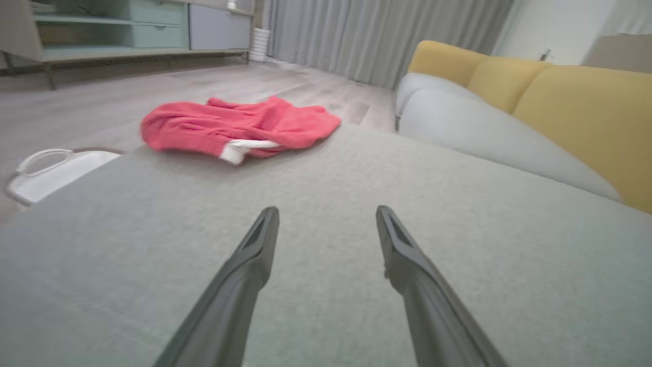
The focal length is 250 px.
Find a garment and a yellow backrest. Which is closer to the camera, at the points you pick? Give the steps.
Garment: pixel (235, 128), depth ≈ 25.8 cm
Yellow backrest: pixel (586, 118), depth ≈ 90.7 cm
Comparison: 25.8 < 90.7
Closer to the camera: garment
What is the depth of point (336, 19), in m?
3.248
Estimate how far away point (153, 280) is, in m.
0.159
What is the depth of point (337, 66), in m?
3.516
